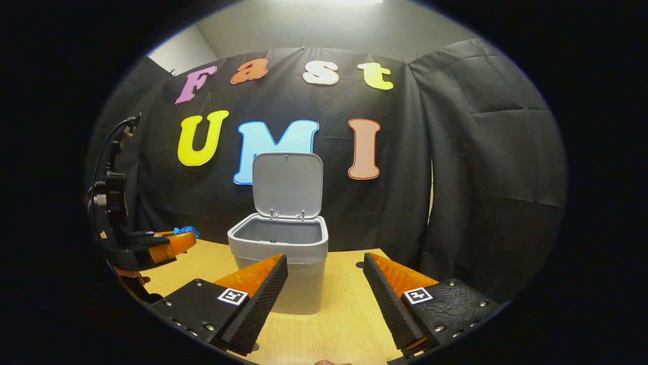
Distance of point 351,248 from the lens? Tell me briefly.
Measured from the camera, point 351,248 is 723 mm away.
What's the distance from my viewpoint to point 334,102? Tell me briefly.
From the viewpoint of this photo, point 334,102 is 635 mm away.
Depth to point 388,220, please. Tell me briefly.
Relative to the camera, point 388,220 sits at a depth of 731 mm.
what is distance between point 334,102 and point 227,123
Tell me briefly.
The real-world distance between point 334,102 and point 227,123 is approximately 503 mm.
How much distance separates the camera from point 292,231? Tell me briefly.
The camera sees point 292,231 at a depth of 426 mm.
